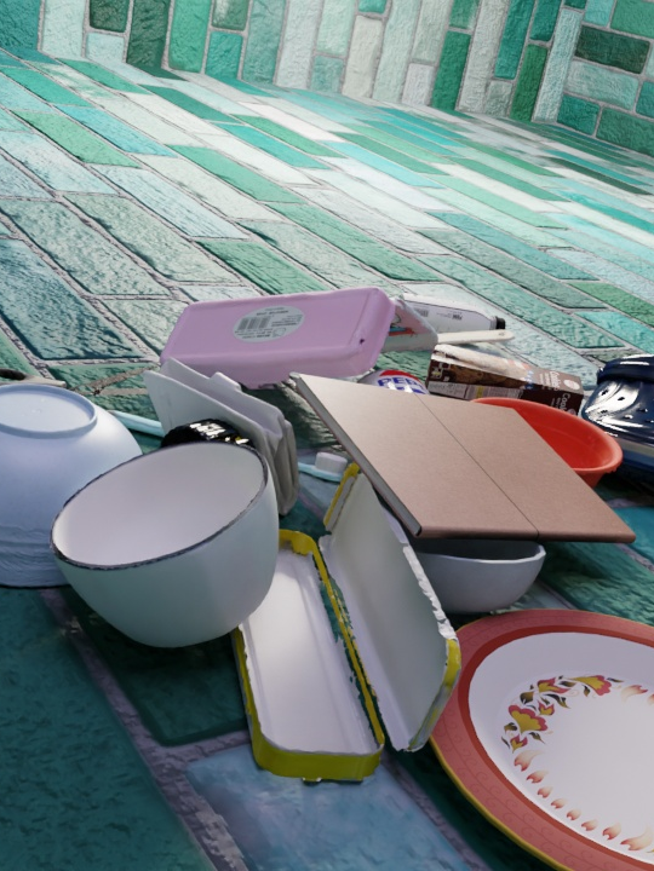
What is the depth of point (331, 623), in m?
0.543
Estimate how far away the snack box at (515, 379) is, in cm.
102.4
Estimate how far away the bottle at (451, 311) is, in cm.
115.8
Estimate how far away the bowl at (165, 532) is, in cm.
57.5
